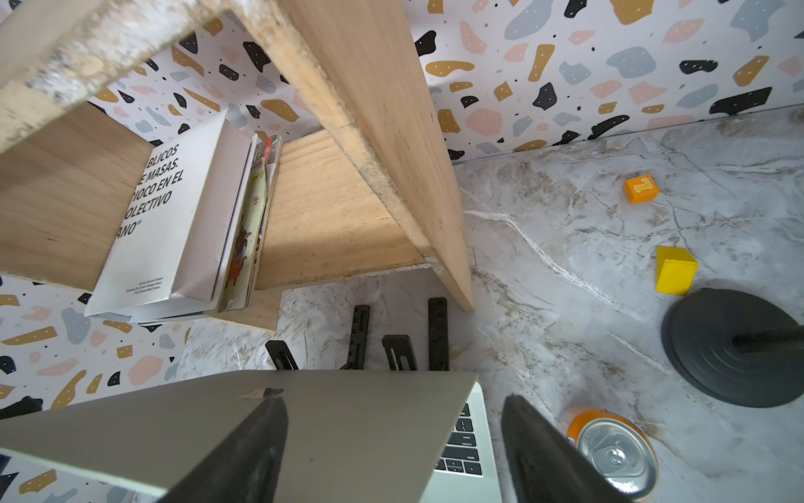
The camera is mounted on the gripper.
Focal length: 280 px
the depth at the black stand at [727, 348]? It's about 295 millimeters away.
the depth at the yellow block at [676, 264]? It's about 334 millimeters away.
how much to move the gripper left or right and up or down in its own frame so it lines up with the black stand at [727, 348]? The sideways and vertical offset from the gripper's axis to the black stand at [727, 348] is 345 millimeters right and 130 millimeters down.
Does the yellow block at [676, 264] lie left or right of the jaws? I'm going with right.
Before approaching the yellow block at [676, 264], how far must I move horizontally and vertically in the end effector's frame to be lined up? It's 331 millimeters right and 76 millimeters down in the gripper's frame.
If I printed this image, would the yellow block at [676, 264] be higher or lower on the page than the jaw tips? The yellow block at [676, 264] is higher in the image.
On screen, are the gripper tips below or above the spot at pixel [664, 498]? In the camera image, the gripper tips are above the spot at pixel [664, 498].
